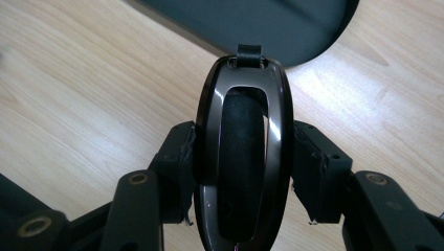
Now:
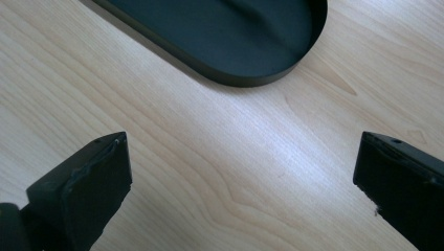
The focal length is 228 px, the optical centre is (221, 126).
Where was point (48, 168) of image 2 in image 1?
[137, 148]
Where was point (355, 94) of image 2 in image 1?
[386, 65]
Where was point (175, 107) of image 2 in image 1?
hidden
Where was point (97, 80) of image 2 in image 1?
[158, 76]
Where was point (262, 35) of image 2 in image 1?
[295, 15]
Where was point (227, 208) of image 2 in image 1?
hidden
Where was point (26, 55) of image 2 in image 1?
[100, 62]
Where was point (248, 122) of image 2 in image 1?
hidden
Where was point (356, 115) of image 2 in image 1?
[385, 85]
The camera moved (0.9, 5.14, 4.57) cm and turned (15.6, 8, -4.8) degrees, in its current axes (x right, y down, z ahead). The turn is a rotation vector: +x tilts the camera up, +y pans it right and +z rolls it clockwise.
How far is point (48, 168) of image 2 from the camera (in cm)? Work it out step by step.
In image 1: (137, 148)
Lens distortion: small
With the camera's turn undone = (137, 148) rotated by (-15.6, -8, 4.8) degrees = (87, 208)
Shift in y = 208 − 168 = 40 px
Pixels from centre = 208 − 126 = 82 px
Depth = (focal length × move down − pixels from centre × move ahead) / shift = (228 × 5.14 − 82 × 4.57) / 40 = (1171.92 − 374.74) / 40 = 797.18 / 40 = 19.9 cm
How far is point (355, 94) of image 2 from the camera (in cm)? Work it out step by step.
In image 1: (386, 65)
Lens distortion: small
With the camera's turn undone = (386, 65) rotated by (-15.6, -8, 4.8) degrees = (340, 142)
Shift in y = 142 − 94 = 48 px
Pixels from centre = 142 − 126 = 16 px
Depth = (focal length × move down − pixels from centre × move ahead) / shift = (228 × 5.14 − 16 × 4.57) / 48 = (1171.92 − 73.12) / 48 = 1098.8 / 48 = 22.9 cm
